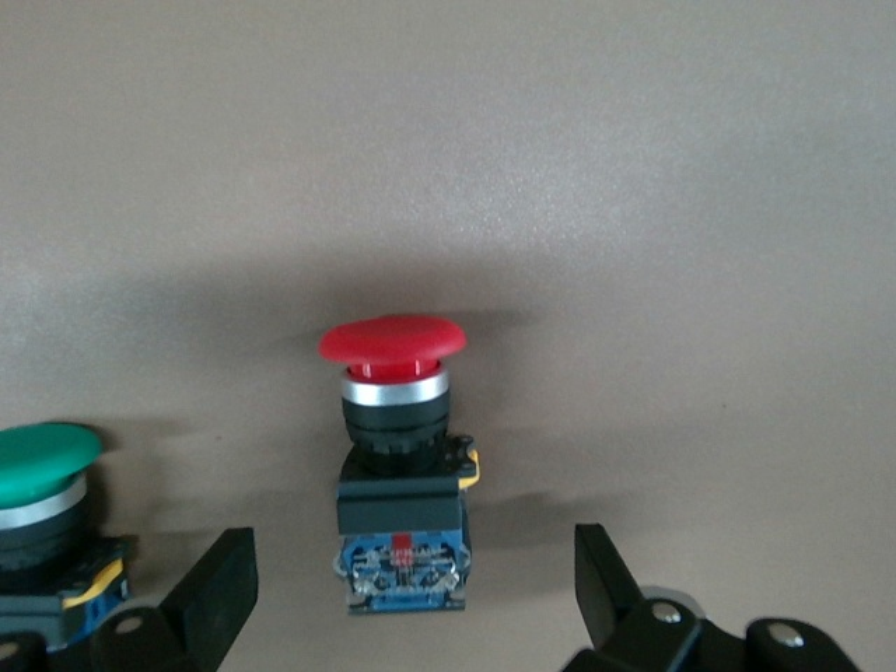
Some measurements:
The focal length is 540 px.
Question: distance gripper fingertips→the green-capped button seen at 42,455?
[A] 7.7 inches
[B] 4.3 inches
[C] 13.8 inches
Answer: [B]

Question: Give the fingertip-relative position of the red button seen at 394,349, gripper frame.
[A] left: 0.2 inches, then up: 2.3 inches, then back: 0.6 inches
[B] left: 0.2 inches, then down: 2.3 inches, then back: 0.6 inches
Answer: [A]

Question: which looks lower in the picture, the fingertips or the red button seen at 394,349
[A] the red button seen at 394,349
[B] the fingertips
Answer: [B]

